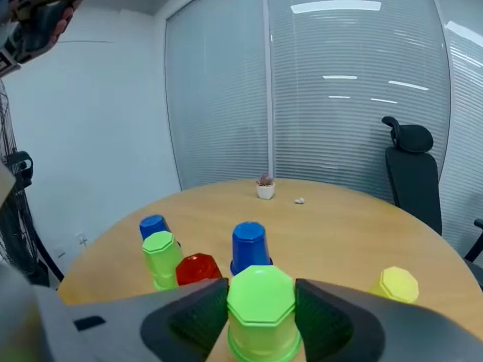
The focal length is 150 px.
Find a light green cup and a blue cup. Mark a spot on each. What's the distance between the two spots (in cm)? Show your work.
Light green cup: pixel (161, 249), depth ~ 18.2 cm
Blue cup: pixel (250, 235), depth ~ 21.0 cm
Gap across the image ~ 12.3 cm
Depth gap = 21.0 - 18.2 = 2.8 cm
Straight-line distance = sqrt(gap across the image**2 + depth gap**2) = sqrt(12.3**2 + 2.8**2) = 12.6 cm
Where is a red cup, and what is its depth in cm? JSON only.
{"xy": [196, 267], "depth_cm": 15.4}
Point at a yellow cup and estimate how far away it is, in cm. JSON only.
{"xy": [388, 289], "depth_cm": 11.2}
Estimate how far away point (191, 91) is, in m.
1.045
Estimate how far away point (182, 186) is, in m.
1.576
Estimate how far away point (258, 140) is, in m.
0.999
